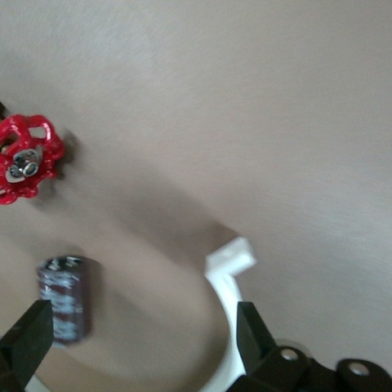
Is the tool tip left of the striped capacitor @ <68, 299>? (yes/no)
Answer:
no
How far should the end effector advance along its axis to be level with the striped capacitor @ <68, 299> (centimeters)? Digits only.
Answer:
1.1
